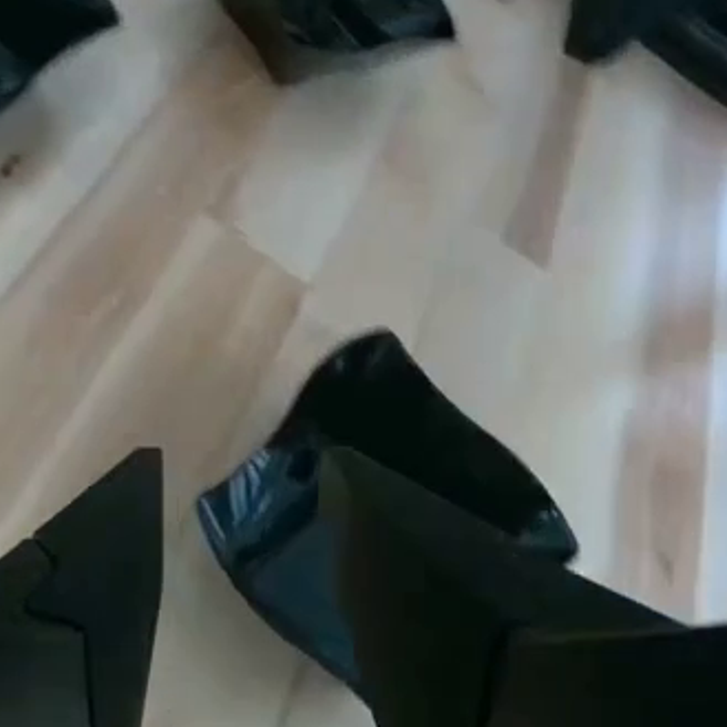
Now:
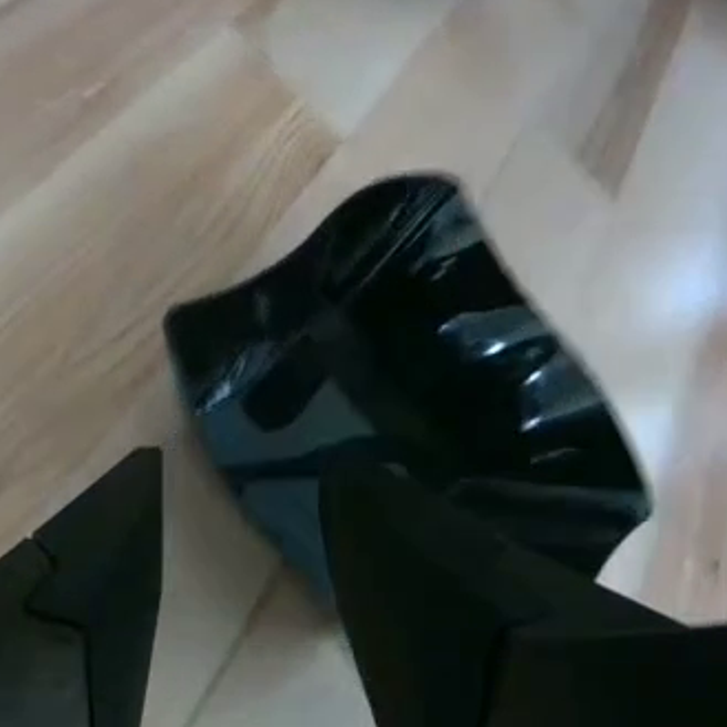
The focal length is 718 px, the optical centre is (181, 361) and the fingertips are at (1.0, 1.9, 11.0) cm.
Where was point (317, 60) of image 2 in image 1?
[278, 224]
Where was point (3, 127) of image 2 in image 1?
[58, 349]
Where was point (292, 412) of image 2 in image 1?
[300, 522]
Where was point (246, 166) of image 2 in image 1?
[238, 332]
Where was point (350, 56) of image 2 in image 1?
[304, 212]
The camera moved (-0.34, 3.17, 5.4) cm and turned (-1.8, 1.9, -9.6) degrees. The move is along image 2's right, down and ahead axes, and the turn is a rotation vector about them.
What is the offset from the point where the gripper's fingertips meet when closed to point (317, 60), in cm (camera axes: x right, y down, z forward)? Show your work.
Same point in image 1: (278, 224)
Lens distortion: small
Without the rotation = (278, 224) rotated by (1.8, -1.9, 9.6) degrees = (278, 217)
Disparity in y = 217 − 60 = 157 px
Pixels from centre = 217 − 361 = -144 px
Depth = (focal length × move down − pixels from centre × move ahead) ÷ disparity = (718 × 3.17 − (-144) × 5.4) ÷ 157 = (2276.06 − (-777.6)) ÷ 157 = 3053.66 ÷ 157 = 19.5 cm
Right of the camera = (x − centre x) × depth ÷ focal length = (317 − 181) × 19.5 ÷ 718 = 3.7 cm
Down from the camera = (y − centre y) × depth ÷ focal length = (60 − 361) × 19.5 ÷ 718 = -8.2 cm
Offset = (right, down, depth) − fingertips = (3.7, -8.2, 19.5) − (1.0, 1.9, 11.0) = (2.7, -10.1, 8.5) cm
If I closed now, would that point be between the fingertips? no
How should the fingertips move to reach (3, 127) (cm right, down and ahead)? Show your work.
Same point in image 1: (58, 349)
Lens distortion: small
Without the rotation = (58, 349) rotated by (1.8, -1.9, 9.6) degrees = (39, 304)
Disparity in y = 304 − 127 = 177 px
Pixels from centre = 304 − 361 = -57 px
Depth = (focal length × move down − pixels from centre × move ahead) ÷ disparity = (718 × 3.17 − (-57) × 5.4) ÷ 177 = (2276.06 − (-307.8)) ÷ 177 = 2583.86 ÷ 177 = 14.6 cm
Right of the camera = (x − centre x) × depth ÷ focal length = (3 − 181) × 14.6 ÷ 718 = -3.6 cm
Down from the camera = (y − centre y) × depth ÷ focal length = (127 − 361) × 14.6 ÷ 718 = -4.8 cm
Offset = (right, down, depth) − fingertips = (-3.6, -4.8, 14.6) − (1.0, 1.9, 11.0) = (-4.6, -6.7, 3.6) cm
If I closed now, would that point be between the fingertips? no
